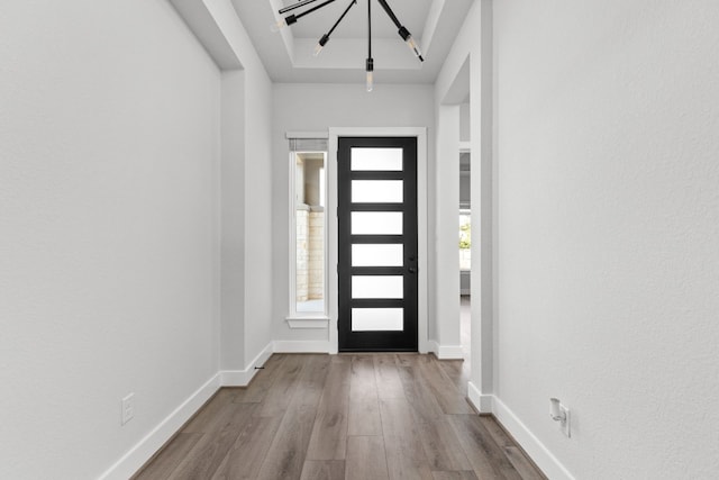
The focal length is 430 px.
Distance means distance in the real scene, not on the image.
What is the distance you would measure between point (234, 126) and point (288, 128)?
3.69 ft

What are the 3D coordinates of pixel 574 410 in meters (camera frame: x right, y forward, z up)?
(0.89, 1.76, -0.70)

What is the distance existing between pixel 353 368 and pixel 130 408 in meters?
2.12

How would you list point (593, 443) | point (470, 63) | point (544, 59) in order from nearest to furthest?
1. point (593, 443)
2. point (544, 59)
3. point (470, 63)

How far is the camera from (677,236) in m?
1.22

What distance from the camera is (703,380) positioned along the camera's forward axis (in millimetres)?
1139

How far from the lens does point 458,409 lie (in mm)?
2840

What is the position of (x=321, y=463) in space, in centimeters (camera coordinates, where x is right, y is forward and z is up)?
(-19, 211, -111)

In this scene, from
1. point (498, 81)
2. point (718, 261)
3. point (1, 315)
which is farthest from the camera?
point (498, 81)

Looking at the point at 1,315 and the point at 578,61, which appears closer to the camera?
the point at 1,315

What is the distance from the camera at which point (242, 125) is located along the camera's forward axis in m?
3.32

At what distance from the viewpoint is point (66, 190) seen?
1.57 metres

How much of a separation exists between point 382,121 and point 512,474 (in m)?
3.37

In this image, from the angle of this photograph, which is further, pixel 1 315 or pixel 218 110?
pixel 218 110

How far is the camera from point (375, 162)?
442 cm

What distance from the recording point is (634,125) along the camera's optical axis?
1.40 m

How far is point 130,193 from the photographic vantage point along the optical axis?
2010 millimetres

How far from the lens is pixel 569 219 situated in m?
1.81

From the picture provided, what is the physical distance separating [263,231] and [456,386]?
7.08 feet

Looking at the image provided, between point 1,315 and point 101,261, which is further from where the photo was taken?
point 101,261

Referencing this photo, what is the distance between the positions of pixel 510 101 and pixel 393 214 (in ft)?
6.88

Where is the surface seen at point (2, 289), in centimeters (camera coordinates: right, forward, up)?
(-109, 130, -15)

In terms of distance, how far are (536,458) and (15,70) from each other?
2627 millimetres
